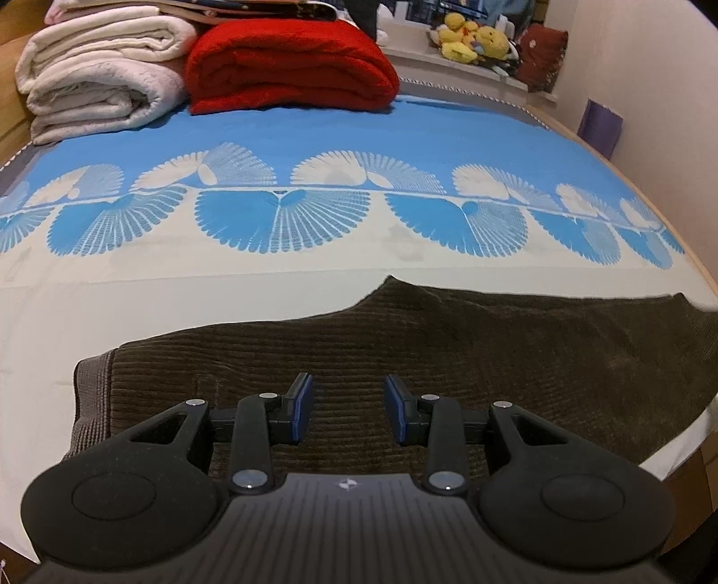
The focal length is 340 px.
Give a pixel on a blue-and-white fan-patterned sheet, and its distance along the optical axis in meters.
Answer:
(313, 134), 0.685 meters

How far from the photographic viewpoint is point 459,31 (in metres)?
1.150

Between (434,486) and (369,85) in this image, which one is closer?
(434,486)

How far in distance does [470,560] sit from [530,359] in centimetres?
34.2

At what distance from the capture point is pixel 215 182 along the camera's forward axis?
515 millimetres

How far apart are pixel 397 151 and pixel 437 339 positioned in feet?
1.686

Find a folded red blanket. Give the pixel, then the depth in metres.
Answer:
(292, 67), 0.689 metres

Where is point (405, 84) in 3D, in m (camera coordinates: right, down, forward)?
(0.220, -0.868, 1.127)

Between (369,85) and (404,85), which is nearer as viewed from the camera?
(369,85)

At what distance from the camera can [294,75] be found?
0.715 metres

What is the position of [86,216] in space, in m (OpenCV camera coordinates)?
(-0.452, -0.146, 0.426)

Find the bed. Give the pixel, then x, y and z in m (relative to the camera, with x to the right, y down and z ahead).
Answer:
(179, 310), at (-0.190, 0.010, 0.337)

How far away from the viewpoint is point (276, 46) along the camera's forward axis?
24.66 inches

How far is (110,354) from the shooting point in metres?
0.227

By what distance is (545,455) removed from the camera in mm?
62

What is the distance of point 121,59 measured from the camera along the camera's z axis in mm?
545

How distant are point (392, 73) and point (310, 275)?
28.38 inches

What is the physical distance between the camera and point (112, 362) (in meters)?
0.223

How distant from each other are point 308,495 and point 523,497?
4.2cm
